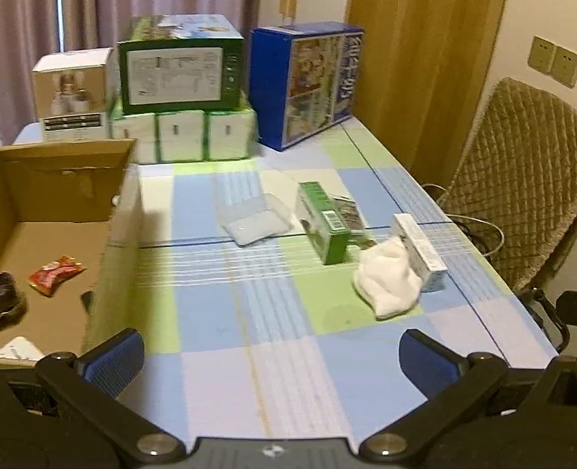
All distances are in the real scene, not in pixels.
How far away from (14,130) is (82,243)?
4.703 feet

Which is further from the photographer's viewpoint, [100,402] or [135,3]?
[135,3]

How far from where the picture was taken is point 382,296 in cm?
45.2

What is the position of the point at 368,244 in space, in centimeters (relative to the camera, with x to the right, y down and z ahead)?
(11.4, 1.5, 55.1)

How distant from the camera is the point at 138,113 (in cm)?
60.2

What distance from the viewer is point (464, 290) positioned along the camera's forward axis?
19.99 inches

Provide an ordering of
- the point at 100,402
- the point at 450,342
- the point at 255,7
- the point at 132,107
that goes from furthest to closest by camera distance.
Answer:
1. the point at 255,7
2. the point at 132,107
3. the point at 450,342
4. the point at 100,402

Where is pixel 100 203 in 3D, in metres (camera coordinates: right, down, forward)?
(-0.264, -0.045, 0.506)

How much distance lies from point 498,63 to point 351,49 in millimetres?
539

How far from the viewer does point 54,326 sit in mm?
375

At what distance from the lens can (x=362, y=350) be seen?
415 mm

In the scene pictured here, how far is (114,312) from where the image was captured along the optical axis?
31.7cm

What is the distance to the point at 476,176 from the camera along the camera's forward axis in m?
1.054

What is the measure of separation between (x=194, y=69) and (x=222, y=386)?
18.98 inches

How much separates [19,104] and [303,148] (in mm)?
1427

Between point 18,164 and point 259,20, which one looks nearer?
point 18,164

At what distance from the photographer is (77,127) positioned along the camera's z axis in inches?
23.90

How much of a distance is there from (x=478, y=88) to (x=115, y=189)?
42.15 inches

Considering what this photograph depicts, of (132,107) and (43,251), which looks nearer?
(43,251)

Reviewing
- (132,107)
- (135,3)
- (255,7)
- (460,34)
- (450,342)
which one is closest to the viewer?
(450,342)

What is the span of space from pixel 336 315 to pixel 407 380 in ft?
0.378

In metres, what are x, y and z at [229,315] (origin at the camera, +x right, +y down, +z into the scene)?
(-0.067, 0.092, 0.433)

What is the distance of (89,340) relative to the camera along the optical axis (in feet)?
0.754
